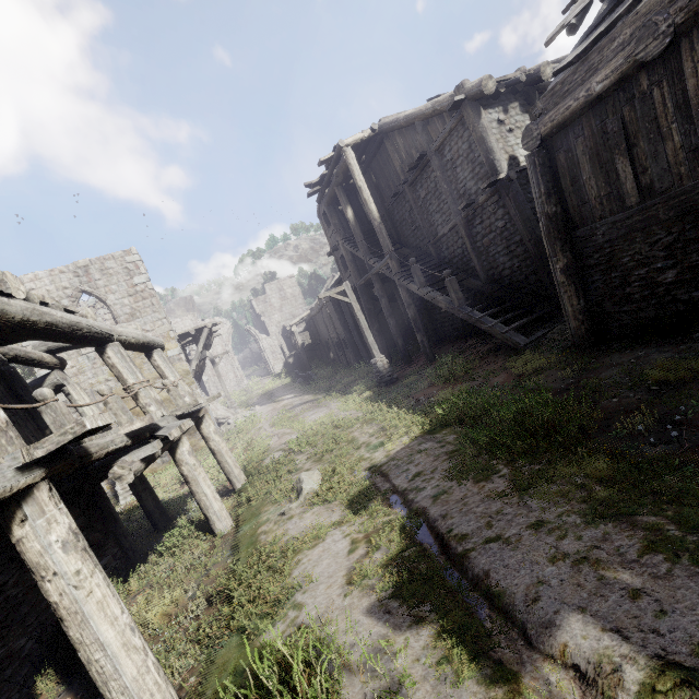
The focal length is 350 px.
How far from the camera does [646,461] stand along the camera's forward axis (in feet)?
11.7

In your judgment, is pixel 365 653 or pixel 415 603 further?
pixel 415 603

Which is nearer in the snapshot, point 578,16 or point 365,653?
point 365,653

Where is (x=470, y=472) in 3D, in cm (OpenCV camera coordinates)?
(164, 167, 476)

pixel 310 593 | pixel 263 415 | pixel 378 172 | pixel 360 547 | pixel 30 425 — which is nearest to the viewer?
pixel 310 593

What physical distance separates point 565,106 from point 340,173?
11.6 m

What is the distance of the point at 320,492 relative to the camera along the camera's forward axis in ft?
21.0

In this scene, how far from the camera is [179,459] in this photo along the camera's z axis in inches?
287

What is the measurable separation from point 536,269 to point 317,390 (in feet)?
45.3

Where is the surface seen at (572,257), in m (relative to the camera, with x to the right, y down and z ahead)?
(5.00, -2.07, 7.82)

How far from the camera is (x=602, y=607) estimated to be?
238cm

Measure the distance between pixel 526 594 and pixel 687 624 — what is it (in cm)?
95

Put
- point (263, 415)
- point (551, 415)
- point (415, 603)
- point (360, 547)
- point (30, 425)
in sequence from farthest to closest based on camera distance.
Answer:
1. point (263, 415)
2. point (30, 425)
3. point (551, 415)
4. point (360, 547)
5. point (415, 603)

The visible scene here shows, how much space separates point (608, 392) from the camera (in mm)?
5777

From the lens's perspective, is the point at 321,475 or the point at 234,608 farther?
the point at 321,475

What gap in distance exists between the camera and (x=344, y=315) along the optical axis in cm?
2497

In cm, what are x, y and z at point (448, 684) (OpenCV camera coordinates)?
(66, 223, 232)

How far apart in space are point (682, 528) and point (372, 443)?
583cm

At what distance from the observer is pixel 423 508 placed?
4.59 metres

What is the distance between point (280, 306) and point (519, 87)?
36.4m

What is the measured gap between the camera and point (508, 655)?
7.73ft

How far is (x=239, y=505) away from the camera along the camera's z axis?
8141 mm

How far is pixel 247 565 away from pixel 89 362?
54.5ft
